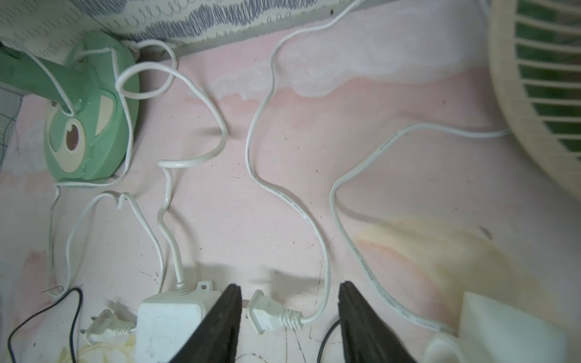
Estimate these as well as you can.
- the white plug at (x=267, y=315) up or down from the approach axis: Down.
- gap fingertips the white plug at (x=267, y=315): 8 cm.
